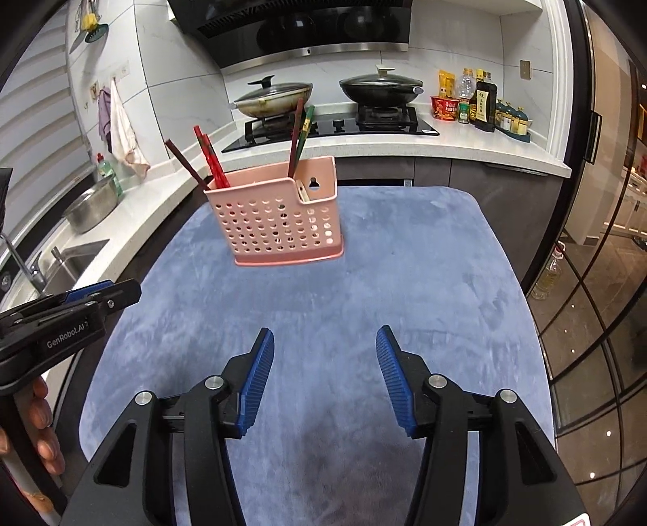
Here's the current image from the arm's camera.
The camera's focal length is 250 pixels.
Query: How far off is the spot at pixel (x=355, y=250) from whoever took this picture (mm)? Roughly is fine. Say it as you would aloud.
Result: four hundred millimetres
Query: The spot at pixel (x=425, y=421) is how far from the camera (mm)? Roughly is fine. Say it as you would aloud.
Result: sixty-two millimetres
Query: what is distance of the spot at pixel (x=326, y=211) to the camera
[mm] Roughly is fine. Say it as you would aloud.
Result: three hundred thirty-six millimetres
